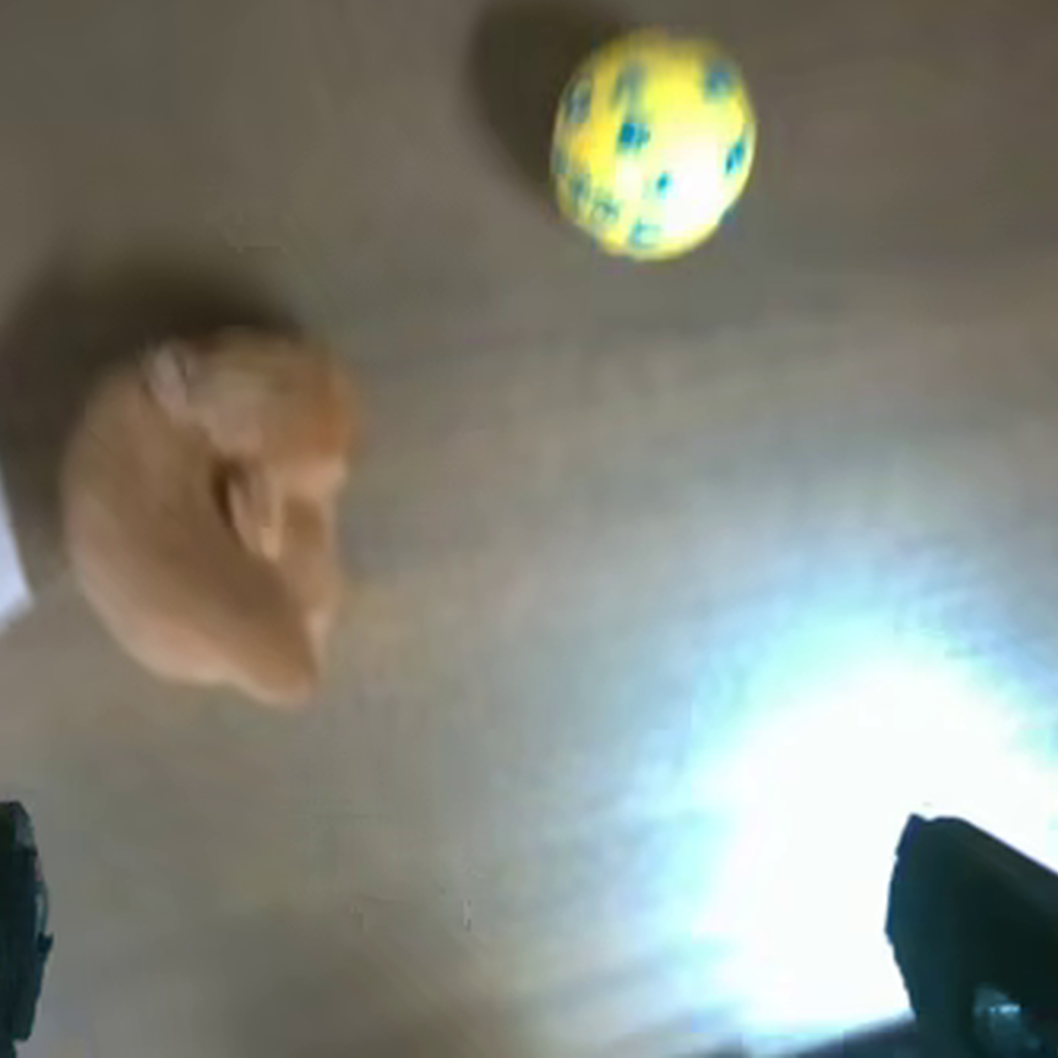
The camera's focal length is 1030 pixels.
Operator: Depth estimate for the yellow ball seen at <655, 137>, please.
Robot: around 12.1 in
Operator: Determine the physical width of the yellow ball seen at <655, 137>.
Robot: around 2.4 in
